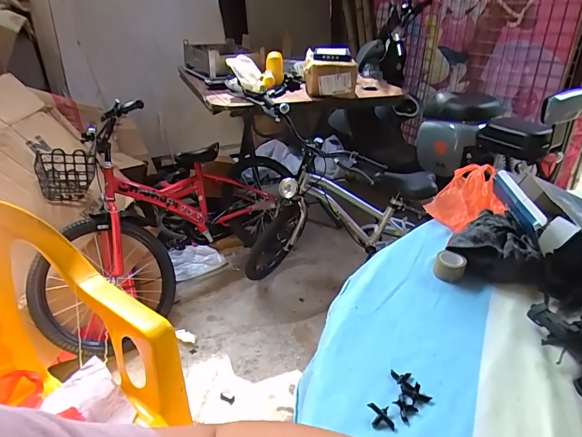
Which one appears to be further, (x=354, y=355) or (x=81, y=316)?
(x=81, y=316)

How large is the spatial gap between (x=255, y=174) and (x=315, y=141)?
4.066ft

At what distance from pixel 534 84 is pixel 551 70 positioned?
0.11 m

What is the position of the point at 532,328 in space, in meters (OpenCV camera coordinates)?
(0.267, 0.122, 0.431)

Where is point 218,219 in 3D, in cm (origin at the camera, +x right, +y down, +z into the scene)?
(-34.3, 0.4, 183.3)

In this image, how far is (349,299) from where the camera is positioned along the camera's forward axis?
486mm

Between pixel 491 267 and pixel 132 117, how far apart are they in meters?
2.43

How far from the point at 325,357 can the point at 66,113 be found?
7.187ft

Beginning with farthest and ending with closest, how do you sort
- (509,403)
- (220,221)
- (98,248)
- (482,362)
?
(220,221) > (98,248) > (482,362) > (509,403)

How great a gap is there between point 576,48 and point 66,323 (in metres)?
2.86

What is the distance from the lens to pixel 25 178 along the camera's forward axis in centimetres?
152.0

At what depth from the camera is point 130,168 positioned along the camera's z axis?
7.039ft

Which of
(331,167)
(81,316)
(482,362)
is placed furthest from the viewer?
(331,167)

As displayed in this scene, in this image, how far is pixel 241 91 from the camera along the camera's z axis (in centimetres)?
164.8

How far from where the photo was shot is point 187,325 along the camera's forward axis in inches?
63.21

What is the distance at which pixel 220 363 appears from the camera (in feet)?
4.72

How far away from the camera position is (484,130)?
1909 mm

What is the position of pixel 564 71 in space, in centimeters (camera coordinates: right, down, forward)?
(158.7, -85.1, 226.1)

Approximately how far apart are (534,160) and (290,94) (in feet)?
3.63

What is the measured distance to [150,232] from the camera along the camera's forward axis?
167.4 cm

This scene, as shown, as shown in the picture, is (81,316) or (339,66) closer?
(81,316)

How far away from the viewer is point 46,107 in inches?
69.07

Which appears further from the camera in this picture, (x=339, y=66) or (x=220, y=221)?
(x=220, y=221)
